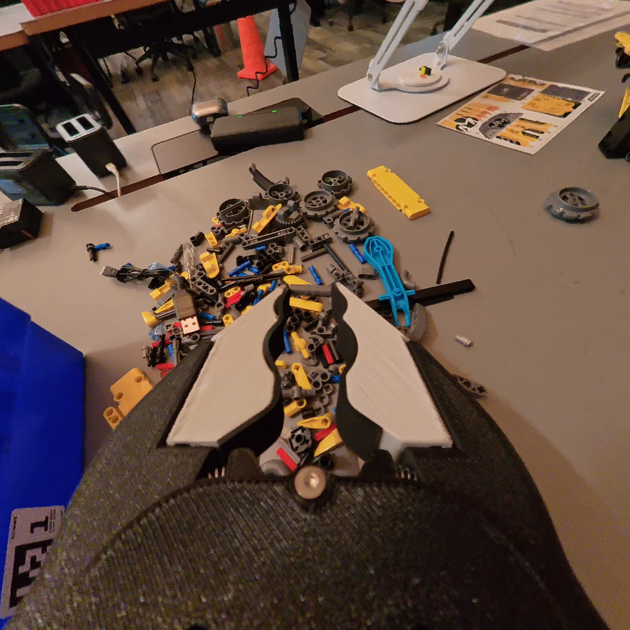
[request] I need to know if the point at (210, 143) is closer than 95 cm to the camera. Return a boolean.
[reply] true
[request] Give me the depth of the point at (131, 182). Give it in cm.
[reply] roughly 36.0 cm
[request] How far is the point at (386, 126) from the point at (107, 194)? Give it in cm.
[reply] roughly 38.8 cm
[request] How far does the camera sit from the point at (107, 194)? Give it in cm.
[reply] roughly 34.7 cm
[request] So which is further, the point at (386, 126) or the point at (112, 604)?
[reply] the point at (386, 126)
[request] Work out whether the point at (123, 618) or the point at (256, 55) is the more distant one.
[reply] the point at (256, 55)
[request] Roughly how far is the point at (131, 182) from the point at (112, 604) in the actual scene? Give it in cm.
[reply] roughly 44.9 cm
